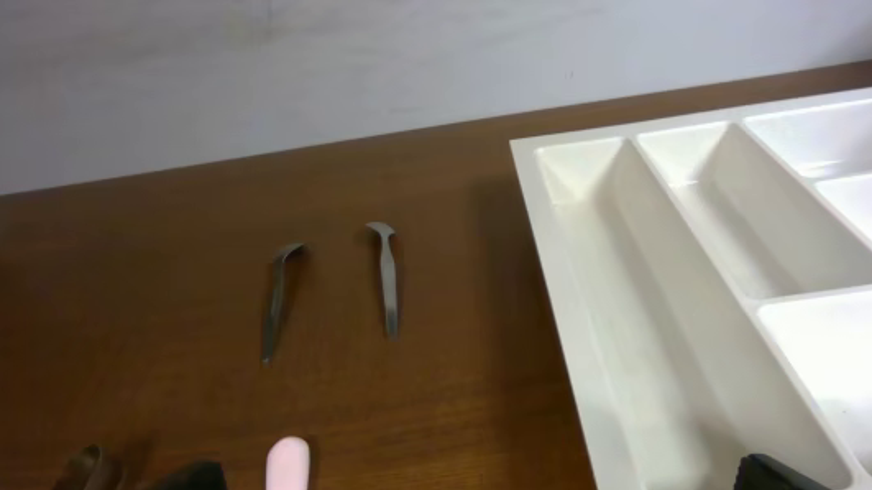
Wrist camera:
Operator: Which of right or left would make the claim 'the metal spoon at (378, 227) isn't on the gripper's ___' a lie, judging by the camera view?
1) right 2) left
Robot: 2)
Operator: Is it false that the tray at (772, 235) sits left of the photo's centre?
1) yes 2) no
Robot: 1)
